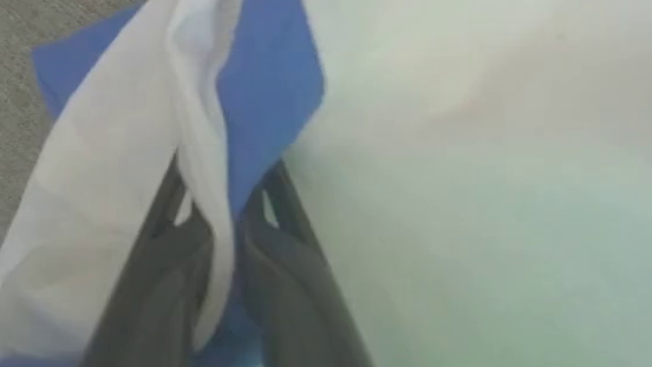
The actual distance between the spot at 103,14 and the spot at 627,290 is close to 13.3 cm.
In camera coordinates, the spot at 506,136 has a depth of 14.4 cm.
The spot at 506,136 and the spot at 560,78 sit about 1.8 cm from each other.
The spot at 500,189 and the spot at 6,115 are 12.5 cm apart.
